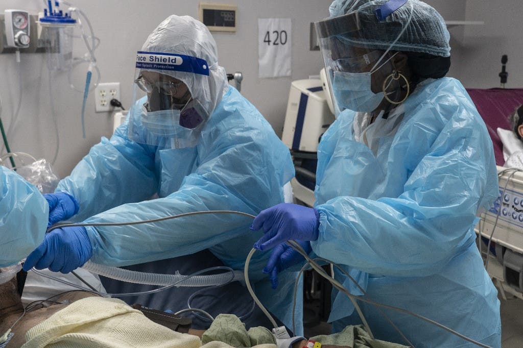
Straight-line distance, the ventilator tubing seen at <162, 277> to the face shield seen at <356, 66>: 0.7 m.
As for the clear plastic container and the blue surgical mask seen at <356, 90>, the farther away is the clear plastic container.
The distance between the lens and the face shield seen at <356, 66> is 1.8 m.
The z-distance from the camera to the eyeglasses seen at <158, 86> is 2.1 m.
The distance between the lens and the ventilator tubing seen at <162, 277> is 1.9 m.
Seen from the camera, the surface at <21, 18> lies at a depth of 2.7 m.
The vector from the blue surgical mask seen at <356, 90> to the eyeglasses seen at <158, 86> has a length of 0.5 m.
